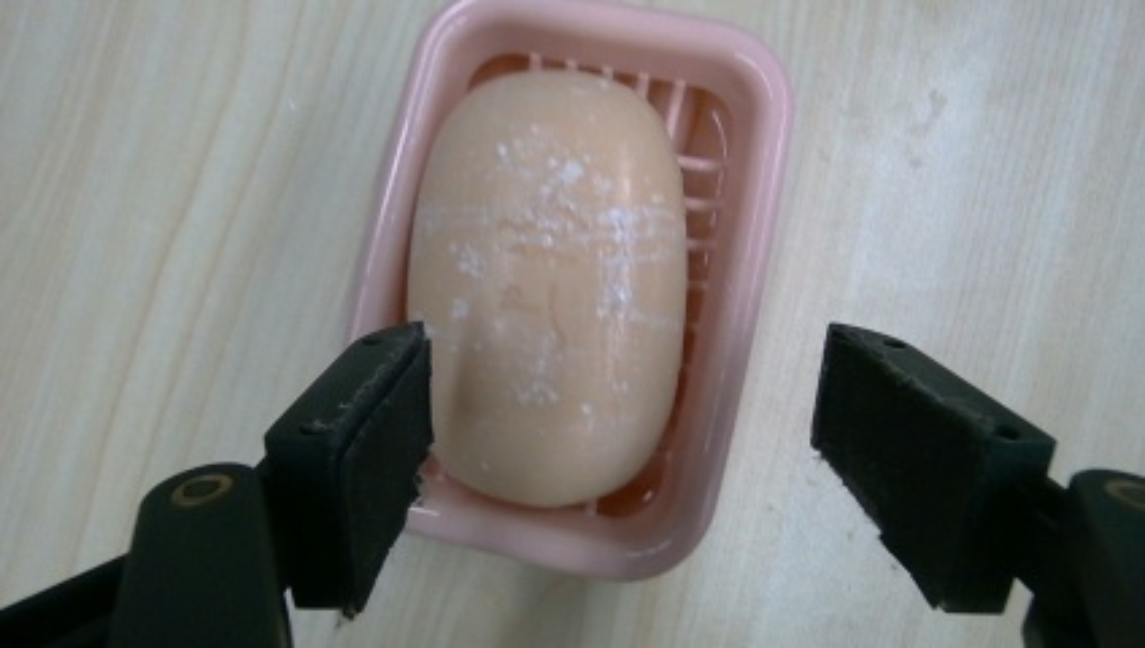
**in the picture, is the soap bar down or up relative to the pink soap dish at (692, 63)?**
down

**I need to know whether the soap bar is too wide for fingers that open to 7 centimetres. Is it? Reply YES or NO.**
NO

